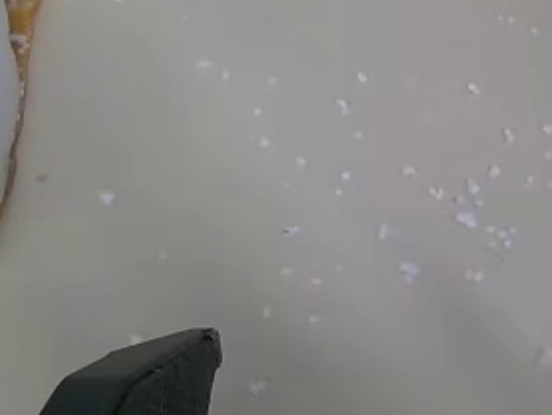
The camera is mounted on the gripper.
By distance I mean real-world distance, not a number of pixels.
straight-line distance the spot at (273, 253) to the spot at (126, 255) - 3.4 cm.
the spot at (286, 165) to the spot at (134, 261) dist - 4.5 cm.
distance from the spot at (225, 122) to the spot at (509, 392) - 10.1 cm.
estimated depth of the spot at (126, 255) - 19.0 cm.
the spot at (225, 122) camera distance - 21.4 cm.
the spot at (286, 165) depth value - 20.5 cm.
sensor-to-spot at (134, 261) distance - 18.9 cm.
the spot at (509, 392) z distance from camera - 16.8 cm.
